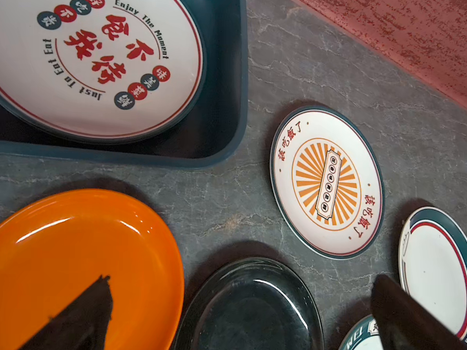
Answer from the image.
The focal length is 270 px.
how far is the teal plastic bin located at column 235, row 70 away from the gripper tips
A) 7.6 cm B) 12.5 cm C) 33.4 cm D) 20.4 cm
D) 20.4 cm
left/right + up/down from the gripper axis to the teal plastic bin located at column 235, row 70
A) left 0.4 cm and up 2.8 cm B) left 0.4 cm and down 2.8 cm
A) left 0.4 cm and up 2.8 cm
